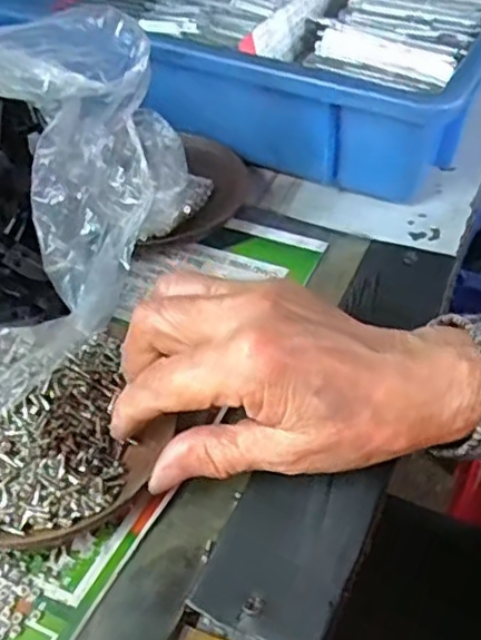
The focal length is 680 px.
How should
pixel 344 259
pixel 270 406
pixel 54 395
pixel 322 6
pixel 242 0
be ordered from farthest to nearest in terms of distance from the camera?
pixel 242 0 → pixel 322 6 → pixel 344 259 → pixel 54 395 → pixel 270 406

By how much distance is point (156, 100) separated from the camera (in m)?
0.446

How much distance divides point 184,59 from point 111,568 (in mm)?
293

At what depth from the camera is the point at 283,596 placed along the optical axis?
0.240m

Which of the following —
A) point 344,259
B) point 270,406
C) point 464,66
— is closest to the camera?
point 270,406

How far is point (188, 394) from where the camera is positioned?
24.4cm

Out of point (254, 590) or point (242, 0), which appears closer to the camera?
point (254, 590)

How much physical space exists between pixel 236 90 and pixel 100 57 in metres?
0.127

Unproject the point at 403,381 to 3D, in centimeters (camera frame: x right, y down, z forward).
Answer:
(5.9, 2.2, 24.6)

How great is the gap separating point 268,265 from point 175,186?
0.219 feet

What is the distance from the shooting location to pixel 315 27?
0.481m

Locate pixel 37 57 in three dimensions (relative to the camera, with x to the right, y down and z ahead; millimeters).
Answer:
(-87, -112, 297)

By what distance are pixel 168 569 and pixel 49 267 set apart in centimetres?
15.8

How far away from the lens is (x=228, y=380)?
234 mm

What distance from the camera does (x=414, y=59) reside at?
17.22 inches

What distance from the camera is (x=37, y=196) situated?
34.1cm

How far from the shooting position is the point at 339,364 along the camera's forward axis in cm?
24.1

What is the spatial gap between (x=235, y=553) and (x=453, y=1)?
1.335 ft

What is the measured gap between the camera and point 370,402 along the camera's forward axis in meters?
0.241

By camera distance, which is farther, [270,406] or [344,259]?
[344,259]

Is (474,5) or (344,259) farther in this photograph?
(474,5)

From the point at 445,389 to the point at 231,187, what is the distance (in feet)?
0.743

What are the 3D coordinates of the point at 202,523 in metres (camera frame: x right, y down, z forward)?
(-0.015, 0.082, 0.271)
